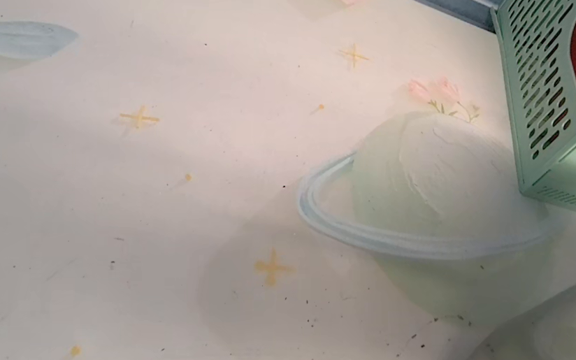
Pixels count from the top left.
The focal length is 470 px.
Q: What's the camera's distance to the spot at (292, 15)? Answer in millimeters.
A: Roughly 446 millimeters.
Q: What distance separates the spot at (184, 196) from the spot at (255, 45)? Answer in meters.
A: approx 0.148 meters
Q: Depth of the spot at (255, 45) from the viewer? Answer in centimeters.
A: That's 41.7 centimeters.
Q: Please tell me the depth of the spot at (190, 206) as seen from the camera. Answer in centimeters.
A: Approximately 33.5 centimeters.
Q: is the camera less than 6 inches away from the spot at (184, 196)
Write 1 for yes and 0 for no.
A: 0
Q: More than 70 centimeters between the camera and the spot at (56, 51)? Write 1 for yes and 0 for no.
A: 0
